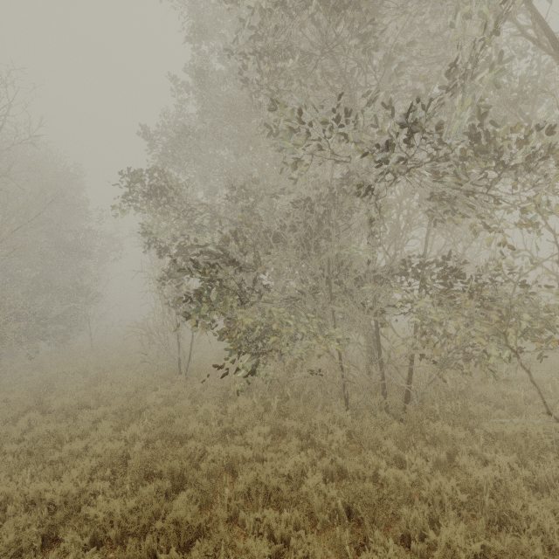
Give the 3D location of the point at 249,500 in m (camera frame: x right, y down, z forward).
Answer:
(-0.49, 3.61, 4.56)

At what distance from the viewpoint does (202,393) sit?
9195 mm

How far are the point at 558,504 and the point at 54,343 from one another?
88.9ft

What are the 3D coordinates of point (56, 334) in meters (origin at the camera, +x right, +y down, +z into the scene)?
(-16.67, 4.14, 20.88)

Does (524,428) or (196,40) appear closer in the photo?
(524,428)

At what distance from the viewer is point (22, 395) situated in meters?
11.3

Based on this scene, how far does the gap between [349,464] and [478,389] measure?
202 inches

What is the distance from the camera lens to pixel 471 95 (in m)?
2.91

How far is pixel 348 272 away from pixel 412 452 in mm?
4307

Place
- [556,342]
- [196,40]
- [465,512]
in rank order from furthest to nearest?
[196,40], [556,342], [465,512]

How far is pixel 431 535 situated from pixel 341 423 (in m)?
3.48

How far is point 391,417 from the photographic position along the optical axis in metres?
6.73

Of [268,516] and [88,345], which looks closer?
[268,516]

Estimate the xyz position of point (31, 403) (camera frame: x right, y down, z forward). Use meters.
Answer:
(-8.74, 4.35, 9.84)

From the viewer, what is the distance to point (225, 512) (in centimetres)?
434

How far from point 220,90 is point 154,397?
11.3 metres

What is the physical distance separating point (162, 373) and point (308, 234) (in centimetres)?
874

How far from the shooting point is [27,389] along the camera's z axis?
1244 centimetres

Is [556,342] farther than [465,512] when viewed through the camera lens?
Yes

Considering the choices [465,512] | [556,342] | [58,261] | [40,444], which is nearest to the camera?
[465,512]

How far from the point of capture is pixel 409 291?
6.42 m

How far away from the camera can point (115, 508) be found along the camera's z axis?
13.9ft

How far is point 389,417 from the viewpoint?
268 inches
